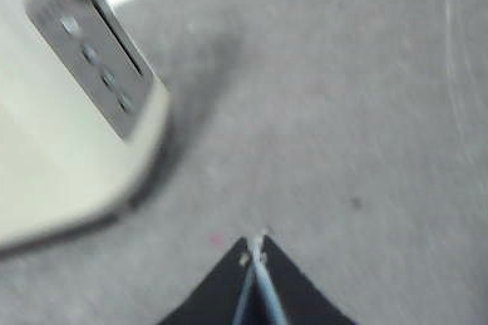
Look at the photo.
Report fingertip-to-toaster at <6, 112> range. In centimeters, please. Leave out the unit. 26.4
